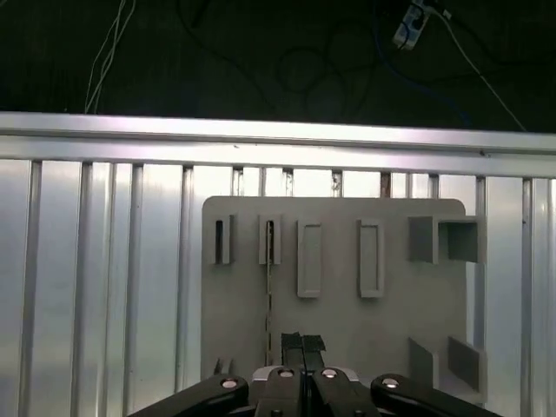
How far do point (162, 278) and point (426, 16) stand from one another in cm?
124.8

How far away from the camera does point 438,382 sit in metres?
0.249

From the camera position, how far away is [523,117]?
1143mm

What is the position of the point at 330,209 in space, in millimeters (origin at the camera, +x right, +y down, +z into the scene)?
(42, -3, 269)

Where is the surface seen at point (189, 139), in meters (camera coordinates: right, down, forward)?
(-0.070, -0.060, 0.278)

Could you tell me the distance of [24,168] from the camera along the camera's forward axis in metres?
0.270

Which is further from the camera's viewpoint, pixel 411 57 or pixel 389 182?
pixel 411 57

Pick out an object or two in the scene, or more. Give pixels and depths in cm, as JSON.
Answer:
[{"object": "ribbed aluminium table", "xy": [105, 287], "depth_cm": 26.9}, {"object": "gray fixture plate", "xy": [347, 334], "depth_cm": 26.5}]

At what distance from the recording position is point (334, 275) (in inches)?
10.49

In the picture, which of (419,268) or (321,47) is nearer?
(419,268)

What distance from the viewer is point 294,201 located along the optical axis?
268mm

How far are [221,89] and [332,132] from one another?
0.925 metres

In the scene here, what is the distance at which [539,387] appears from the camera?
0.277m

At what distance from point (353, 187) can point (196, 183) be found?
0.410ft

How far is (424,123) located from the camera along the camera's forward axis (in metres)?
1.130

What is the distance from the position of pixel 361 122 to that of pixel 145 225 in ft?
3.222

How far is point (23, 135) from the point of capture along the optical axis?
10.65 inches
